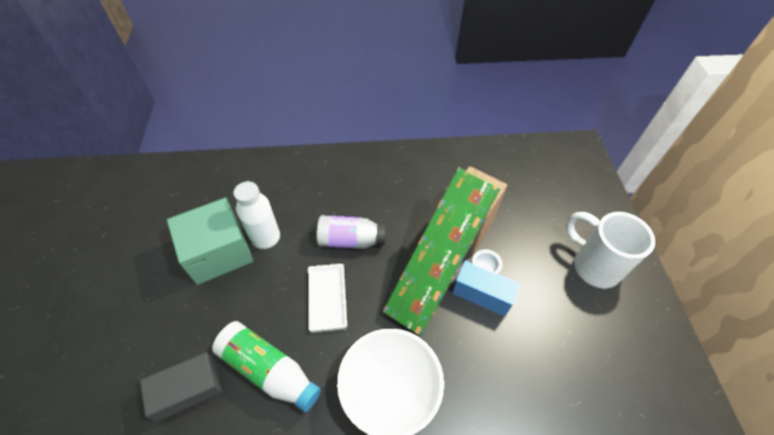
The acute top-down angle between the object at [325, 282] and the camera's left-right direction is 84 deg.
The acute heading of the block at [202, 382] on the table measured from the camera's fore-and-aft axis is 64 deg.
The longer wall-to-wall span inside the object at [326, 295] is 8.8 centimetres.
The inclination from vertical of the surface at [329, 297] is 90 deg.
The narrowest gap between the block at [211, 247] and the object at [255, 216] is 0.7 centimetres.
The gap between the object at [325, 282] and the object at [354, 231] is 2.6 centimetres.
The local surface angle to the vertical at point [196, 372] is 90 deg.
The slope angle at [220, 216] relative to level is 0 deg.
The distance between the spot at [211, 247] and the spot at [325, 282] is 15.9 centimetres.
